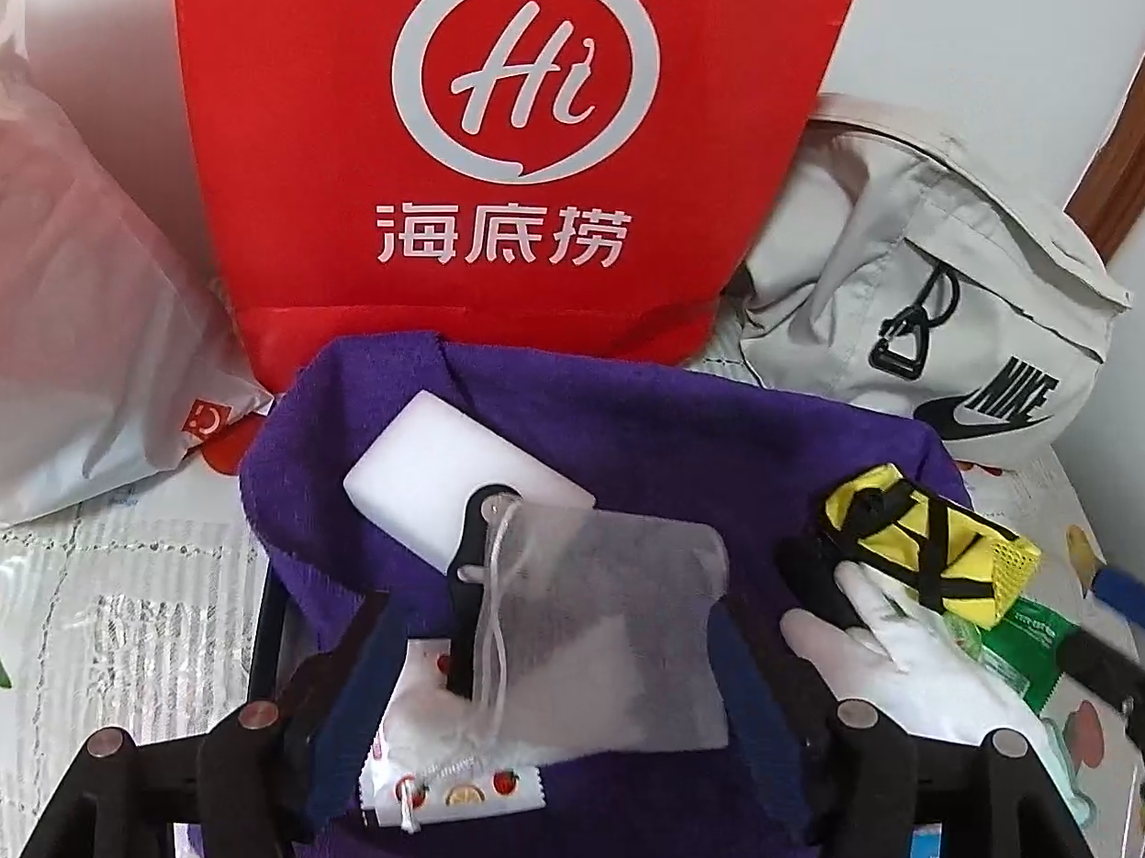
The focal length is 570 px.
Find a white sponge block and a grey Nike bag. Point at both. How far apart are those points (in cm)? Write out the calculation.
White sponge block: at (420, 477), depth ≈ 19.8 cm
Grey Nike bag: at (934, 306), depth ≈ 23.4 cm
Difference in the image plane ≈ 25.6 cm
Depth difference = 23.4 - 19.8 = 3.6 cm
Straight-line distance = sqrt(difference in the image plane^2 + depth difference^2) = sqrt(25.6^2 + 3.6^2) = 25.9 cm
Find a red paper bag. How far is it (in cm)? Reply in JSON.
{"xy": [511, 94], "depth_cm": 15.3}
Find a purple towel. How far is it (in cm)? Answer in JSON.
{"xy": [641, 425], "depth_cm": 26.2}
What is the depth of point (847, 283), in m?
0.248
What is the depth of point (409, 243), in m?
0.196
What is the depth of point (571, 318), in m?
0.244
